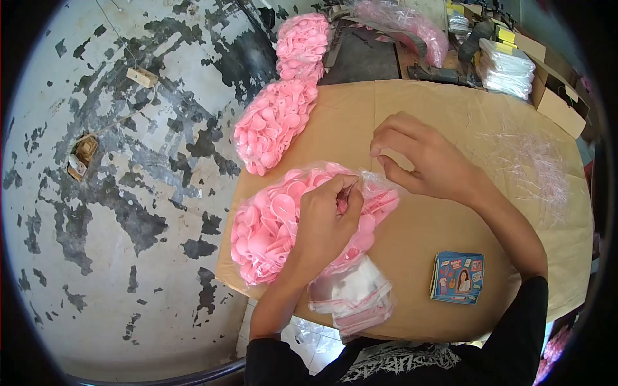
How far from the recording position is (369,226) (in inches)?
11.17

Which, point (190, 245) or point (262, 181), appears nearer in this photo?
point (262, 181)

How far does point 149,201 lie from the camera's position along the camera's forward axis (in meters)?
0.667

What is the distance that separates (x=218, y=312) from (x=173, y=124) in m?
1.148

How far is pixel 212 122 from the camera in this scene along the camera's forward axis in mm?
936

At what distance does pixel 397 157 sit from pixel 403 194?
0.323 feet

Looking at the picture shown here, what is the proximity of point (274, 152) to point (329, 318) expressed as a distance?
366mm

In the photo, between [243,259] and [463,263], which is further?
[243,259]

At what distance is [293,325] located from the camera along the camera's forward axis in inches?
40.74

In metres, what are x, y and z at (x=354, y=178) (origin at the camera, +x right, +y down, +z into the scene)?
(0.062, -0.014, 0.244)

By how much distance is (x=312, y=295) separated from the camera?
31.6 cm

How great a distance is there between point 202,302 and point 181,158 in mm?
828

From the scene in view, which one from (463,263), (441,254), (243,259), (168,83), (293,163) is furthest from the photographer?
(168,83)

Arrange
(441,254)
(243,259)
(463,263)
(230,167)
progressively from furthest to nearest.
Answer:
(230,167), (243,259), (441,254), (463,263)

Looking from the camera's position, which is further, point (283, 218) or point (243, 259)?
point (243, 259)

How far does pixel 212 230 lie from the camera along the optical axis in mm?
995

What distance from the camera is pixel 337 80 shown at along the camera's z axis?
0.551 m

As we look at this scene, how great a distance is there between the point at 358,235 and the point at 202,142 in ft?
2.984

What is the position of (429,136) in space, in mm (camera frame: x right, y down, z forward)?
(124, -53, 163)

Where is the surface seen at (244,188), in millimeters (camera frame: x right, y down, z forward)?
(-158, -3, 498)

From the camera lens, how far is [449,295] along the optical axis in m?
0.213

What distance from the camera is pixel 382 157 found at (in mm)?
216

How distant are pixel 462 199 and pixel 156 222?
1.014 metres
